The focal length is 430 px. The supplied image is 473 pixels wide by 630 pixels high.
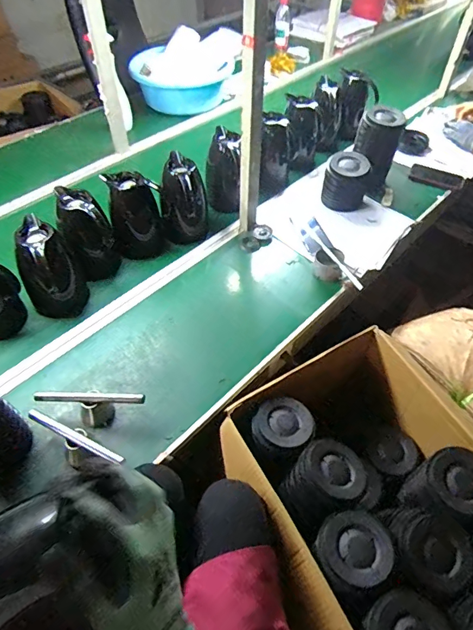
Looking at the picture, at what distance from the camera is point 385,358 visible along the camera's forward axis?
3.184 feet

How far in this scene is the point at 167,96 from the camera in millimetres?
1666

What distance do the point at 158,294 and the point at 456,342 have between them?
754 millimetres

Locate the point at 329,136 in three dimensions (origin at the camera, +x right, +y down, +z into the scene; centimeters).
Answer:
(31.4, -60.4, 144.2)

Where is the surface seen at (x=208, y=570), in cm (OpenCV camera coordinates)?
(-4.2, 37.5, 62.6)

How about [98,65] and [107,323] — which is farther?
[98,65]

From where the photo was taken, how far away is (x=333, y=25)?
6.599 ft

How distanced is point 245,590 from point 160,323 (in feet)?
1.890

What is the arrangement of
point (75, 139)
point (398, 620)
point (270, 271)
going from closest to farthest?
point (398, 620), point (270, 271), point (75, 139)

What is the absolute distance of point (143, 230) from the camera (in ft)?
3.646

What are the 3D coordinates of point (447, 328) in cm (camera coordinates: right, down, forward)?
(54.6, 3.6, 110.7)

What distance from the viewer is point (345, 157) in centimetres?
123.4

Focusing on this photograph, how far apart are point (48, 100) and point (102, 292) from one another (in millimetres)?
1450

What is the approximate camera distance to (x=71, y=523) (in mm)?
338

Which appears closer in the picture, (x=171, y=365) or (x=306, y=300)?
(x=171, y=365)

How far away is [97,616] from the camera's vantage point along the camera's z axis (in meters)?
0.313

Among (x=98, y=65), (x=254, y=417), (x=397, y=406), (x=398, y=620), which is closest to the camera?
(x=398, y=620)

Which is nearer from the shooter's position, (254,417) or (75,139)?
(254,417)

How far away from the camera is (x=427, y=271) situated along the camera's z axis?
71.02 inches

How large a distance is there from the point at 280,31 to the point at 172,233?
1472 millimetres

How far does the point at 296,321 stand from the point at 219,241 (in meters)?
0.343

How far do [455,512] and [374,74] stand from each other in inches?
86.10

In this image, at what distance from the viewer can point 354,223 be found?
1241mm
